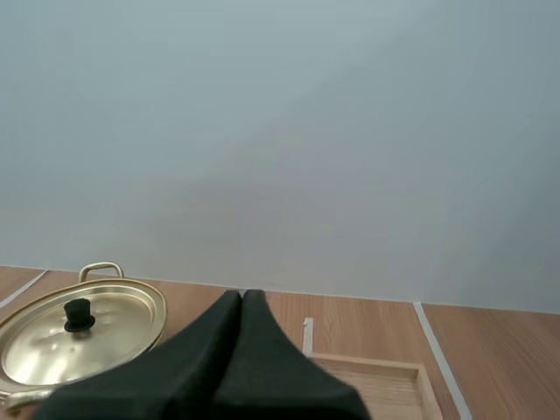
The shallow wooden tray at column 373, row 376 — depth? 37.6 centimeters
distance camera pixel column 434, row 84 40.6 centimeters
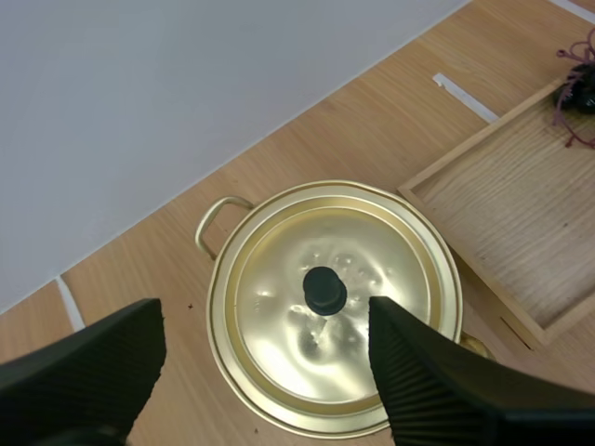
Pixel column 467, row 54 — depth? 39.0 centimeters
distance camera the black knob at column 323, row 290 21.6 centimeters
